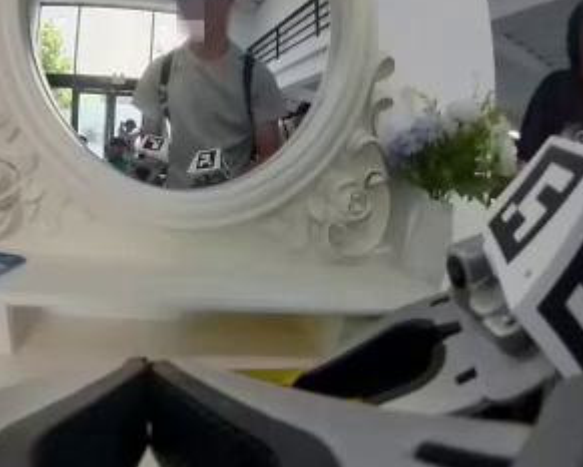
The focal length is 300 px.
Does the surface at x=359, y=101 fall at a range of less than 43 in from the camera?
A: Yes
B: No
A
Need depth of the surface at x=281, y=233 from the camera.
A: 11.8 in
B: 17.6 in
B
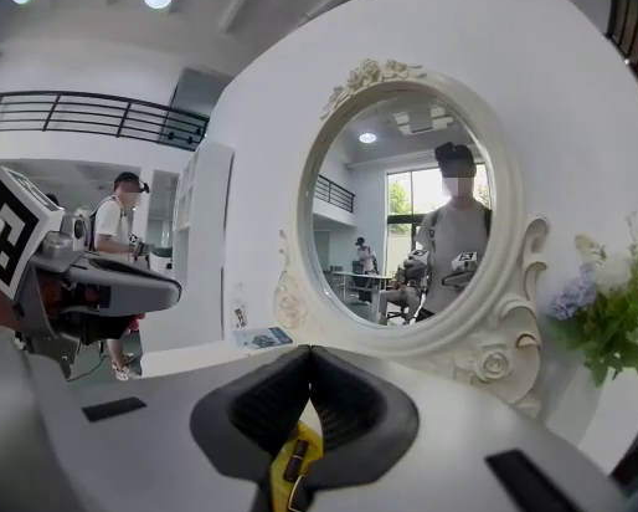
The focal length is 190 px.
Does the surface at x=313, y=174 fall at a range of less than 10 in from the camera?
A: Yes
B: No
B
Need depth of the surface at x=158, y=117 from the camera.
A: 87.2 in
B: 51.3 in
A
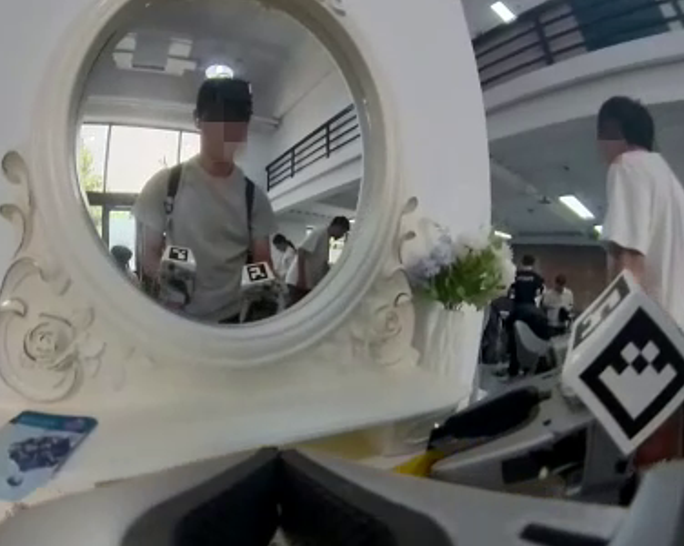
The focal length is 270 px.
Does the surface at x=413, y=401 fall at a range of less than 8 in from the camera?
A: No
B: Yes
A
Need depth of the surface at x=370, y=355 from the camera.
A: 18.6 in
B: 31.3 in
A
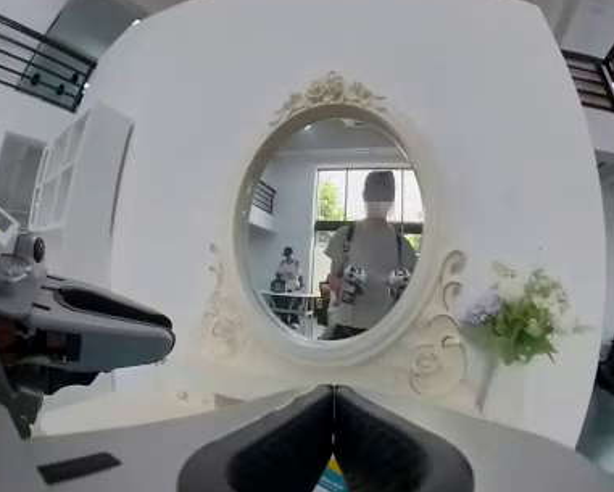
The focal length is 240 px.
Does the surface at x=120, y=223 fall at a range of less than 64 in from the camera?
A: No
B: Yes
B
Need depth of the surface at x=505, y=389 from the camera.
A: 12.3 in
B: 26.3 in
A
